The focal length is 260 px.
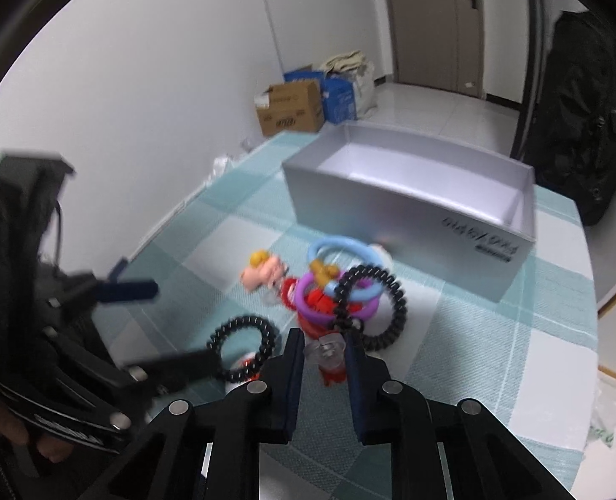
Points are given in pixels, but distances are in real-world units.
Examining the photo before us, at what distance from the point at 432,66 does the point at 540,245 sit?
8.064ft

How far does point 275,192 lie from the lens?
0.28m

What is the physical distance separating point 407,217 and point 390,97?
2046 mm

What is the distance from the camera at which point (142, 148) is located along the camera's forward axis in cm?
77.5

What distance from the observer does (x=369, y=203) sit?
0.17m

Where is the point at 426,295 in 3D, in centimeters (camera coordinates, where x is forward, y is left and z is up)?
(16.2, -8.0, -3.0)

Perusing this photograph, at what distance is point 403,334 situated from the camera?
14.8 cm

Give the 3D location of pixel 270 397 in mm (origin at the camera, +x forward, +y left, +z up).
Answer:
(72, 12, -46)

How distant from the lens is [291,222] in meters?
0.24

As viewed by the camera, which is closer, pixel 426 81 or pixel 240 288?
pixel 240 288

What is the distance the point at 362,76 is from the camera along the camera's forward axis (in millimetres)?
1233

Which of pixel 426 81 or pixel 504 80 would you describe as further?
pixel 426 81

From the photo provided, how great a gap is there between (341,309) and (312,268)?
0.04 meters

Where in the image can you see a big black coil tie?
(373, 306)

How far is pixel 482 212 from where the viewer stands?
20.0 centimetres

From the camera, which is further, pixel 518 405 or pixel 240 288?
pixel 240 288

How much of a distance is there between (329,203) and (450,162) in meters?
0.12

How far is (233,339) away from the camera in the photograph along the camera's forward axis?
169 millimetres
